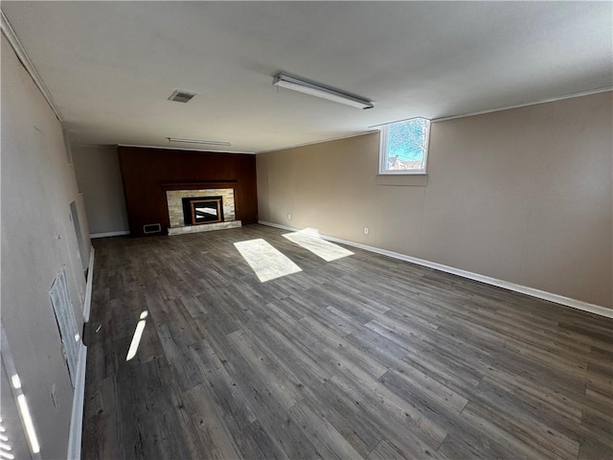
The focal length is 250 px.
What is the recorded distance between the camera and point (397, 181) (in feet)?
14.9

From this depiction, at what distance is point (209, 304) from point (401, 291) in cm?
251

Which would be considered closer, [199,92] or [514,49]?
[514,49]

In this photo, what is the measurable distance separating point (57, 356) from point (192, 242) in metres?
4.76

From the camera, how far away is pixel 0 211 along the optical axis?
1008mm

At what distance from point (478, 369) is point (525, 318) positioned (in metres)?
1.23

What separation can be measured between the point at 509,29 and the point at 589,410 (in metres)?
2.57

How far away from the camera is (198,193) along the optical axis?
7211mm

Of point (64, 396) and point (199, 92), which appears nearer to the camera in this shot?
point (64, 396)

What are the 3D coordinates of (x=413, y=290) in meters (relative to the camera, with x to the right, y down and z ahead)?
(1.46, 0.83, 3.38)

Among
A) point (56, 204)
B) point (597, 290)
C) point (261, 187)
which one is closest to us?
point (56, 204)

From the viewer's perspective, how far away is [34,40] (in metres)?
1.62

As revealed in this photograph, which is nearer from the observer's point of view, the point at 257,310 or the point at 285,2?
the point at 285,2

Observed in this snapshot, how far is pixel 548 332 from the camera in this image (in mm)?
2484

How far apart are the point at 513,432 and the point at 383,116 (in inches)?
144

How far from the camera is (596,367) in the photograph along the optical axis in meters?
2.03

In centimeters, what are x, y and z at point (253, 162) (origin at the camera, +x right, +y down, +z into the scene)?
(-175, -223, 816)

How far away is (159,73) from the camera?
7.06 feet

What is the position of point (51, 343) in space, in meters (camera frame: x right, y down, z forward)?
(-1.39, 0.62, 1.35)

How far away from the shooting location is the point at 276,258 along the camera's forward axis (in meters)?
4.79

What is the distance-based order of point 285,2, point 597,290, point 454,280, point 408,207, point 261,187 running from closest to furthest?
point 285,2
point 597,290
point 454,280
point 408,207
point 261,187

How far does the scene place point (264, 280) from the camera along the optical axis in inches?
148

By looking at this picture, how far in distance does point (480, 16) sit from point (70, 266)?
3.77 meters
